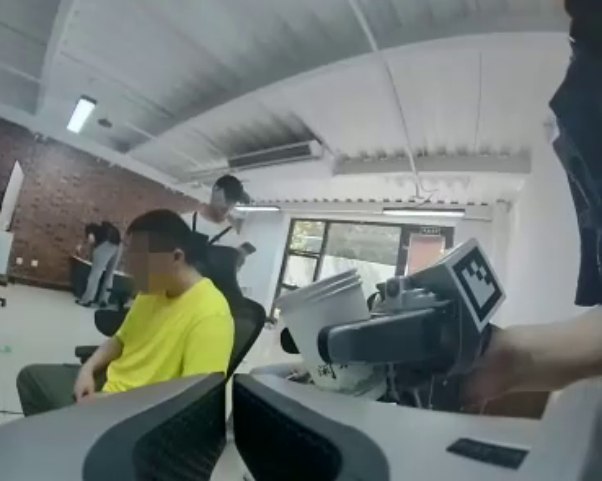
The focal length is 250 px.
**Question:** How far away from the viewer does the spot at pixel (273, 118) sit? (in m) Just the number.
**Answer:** 2.921

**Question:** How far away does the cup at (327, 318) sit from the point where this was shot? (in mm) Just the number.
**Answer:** 186

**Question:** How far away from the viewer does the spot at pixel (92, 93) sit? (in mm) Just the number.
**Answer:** 2290

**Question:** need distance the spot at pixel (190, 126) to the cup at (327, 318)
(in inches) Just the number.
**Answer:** 136.0

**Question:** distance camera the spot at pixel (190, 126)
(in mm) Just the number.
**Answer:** 2888

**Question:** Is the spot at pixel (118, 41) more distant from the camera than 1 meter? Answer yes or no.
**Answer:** Yes.

